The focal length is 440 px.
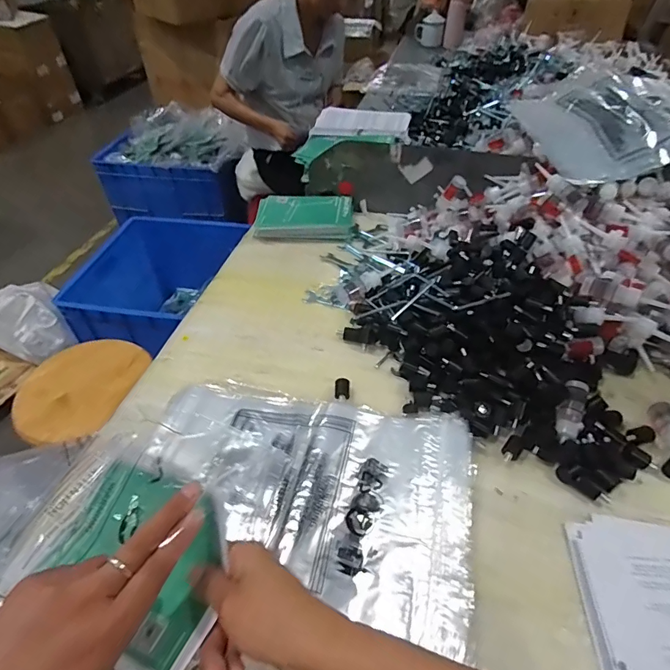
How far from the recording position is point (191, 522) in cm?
30.5

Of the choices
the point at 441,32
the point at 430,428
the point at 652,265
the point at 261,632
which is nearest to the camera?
the point at 261,632

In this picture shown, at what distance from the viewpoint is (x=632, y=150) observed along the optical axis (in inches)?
27.76

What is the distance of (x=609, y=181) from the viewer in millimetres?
693

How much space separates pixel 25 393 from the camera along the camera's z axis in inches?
36.21

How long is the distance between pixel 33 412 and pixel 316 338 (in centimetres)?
65.5

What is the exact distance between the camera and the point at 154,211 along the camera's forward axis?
204.8 centimetres

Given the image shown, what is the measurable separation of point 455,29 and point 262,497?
1.91 metres

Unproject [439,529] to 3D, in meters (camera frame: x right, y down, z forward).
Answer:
(0.102, 0.189, 0.428)

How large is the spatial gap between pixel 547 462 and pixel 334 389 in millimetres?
262

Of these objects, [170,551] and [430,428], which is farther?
[430,428]

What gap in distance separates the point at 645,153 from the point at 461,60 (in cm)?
112.2

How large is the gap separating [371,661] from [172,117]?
8.008ft

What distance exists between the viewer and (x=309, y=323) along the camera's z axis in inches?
26.50

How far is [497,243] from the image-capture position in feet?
2.24

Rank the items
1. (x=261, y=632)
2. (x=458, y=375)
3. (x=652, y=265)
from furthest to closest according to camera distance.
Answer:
(x=652, y=265) > (x=458, y=375) > (x=261, y=632)

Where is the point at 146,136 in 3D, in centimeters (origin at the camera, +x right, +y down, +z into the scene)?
(-85.6, -90.0, 200.7)

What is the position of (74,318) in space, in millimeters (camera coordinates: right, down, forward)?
(-745, -46, 1263)

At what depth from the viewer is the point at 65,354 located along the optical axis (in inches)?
39.55

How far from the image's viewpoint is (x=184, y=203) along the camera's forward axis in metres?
2.03

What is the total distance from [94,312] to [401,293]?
36.94 inches

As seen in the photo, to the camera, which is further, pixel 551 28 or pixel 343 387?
pixel 551 28

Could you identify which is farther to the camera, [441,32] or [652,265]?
[441,32]
